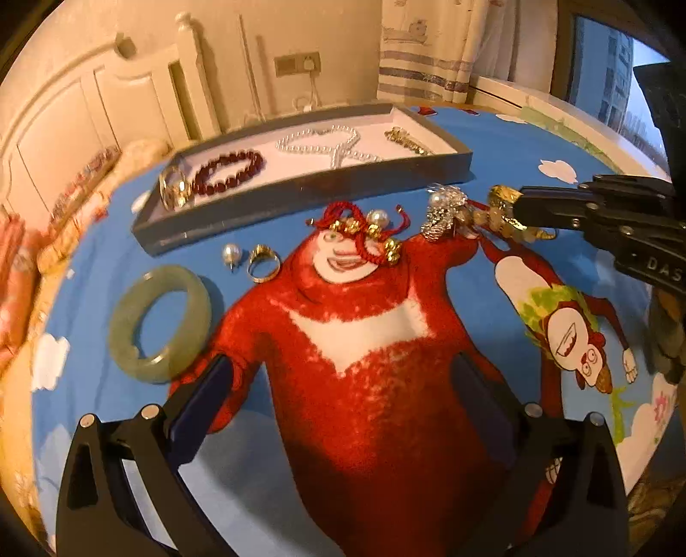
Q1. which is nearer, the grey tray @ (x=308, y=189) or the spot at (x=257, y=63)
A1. It looks like the grey tray @ (x=308, y=189) is nearer.

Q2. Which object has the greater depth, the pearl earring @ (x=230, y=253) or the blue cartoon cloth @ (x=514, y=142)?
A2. The blue cartoon cloth, it's more distant.

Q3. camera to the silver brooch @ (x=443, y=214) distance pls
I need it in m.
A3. 0.157 meters, roughly.

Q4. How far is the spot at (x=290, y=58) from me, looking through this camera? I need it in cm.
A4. It's 72.5 centimeters away.

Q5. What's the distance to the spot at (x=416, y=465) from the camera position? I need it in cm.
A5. 8.9 centimeters or so.

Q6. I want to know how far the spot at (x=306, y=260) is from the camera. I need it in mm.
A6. It's about 164 millimeters away.

